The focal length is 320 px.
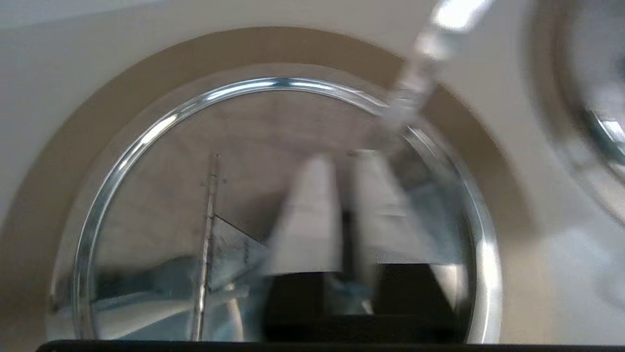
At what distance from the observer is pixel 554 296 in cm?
20.1

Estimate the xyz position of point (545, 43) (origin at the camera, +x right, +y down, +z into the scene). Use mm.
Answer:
(198, -117, 267)

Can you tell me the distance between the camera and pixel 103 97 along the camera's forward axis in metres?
0.208

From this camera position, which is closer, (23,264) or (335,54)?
(23,264)

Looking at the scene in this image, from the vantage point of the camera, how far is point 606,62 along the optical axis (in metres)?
0.266

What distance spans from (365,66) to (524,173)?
14.1 centimetres

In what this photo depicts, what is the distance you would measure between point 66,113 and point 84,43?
0.057 metres

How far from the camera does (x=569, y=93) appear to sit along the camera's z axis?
0.255m

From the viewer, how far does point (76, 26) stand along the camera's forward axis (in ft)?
0.738

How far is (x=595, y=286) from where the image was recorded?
205 millimetres

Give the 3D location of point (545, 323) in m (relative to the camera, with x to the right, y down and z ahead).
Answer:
(0.144, 0.089, 0.194)

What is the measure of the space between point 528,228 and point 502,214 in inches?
0.79

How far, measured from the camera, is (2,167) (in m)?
0.188

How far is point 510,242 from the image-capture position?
209 mm

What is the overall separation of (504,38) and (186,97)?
0.261m

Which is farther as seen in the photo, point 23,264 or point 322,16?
point 322,16
